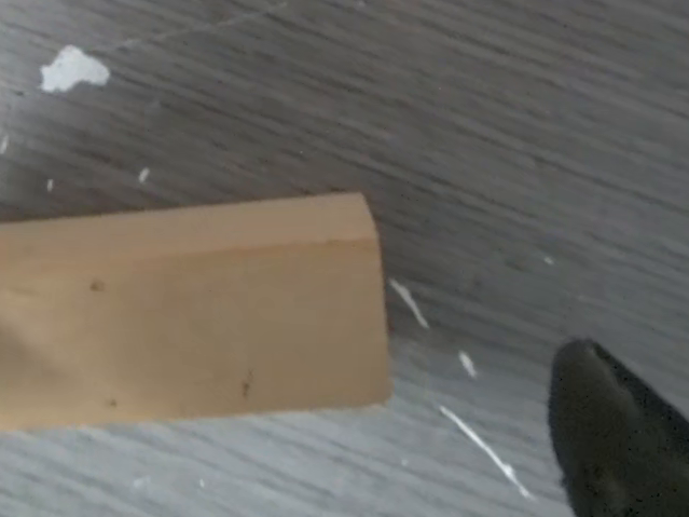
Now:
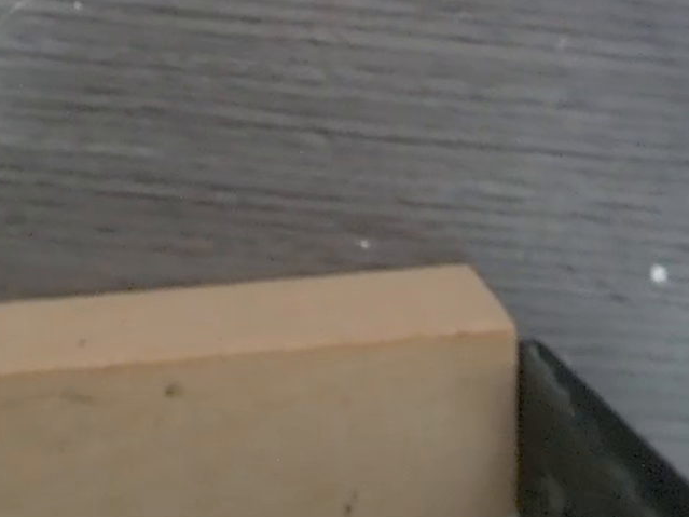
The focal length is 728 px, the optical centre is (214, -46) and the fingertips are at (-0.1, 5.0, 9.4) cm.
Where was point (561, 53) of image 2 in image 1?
out of view
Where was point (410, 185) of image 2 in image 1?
[600, 222]
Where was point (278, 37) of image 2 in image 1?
[518, 70]
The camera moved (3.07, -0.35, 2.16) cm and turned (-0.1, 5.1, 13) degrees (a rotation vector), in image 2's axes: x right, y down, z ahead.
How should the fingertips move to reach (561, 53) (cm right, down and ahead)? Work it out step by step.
Same point in image 1: out of view, so can't triangulate
Depth: about 9.3 cm
Right of the camera = (x - centre x) * depth / focal length = (561 - 214) * 9.3 / 728 = 4.4 cm
Down from the camera = (y - centre y) * depth / focal length = (53 - (-46)) * 9.3 / 728 = 1.3 cm
Offset = (right, down, depth) - fingertips = (4.4, 1.3, 9.3) - (-0.1, 5.0, 9.4) = (4.5, -3.7, -0.1) cm
Between the fingers? no
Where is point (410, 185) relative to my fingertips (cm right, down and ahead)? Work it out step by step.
Same point in image 1: (600, 222)
Lens distortion: small
With the camera's turn undone = (600, 222) rotated by (0.1, -5.1, -13) degrees = (568, 126)
Shift in x = 568 - 410 = 158 px
Pixels from centre = 568 - 214 = 354 px
Depth = (focal length * move right - pixels from centre * move ahead) / shift = (728 * 3.07 - 354 * 2.16) / 158 = (2234.96 - 764.64) / 158 = 1470.32 / 158 = 9.3 cm
Right of the camera: about 2.5 cm
Down from the camera: about 2.7 cm
Offset = (right, down, depth) - fingertips = (2.5, 2.7, 9.3) - (-0.1, 5.0, 9.4) = (2.6, -2.3, -0.1) cm
Between the fingers? no
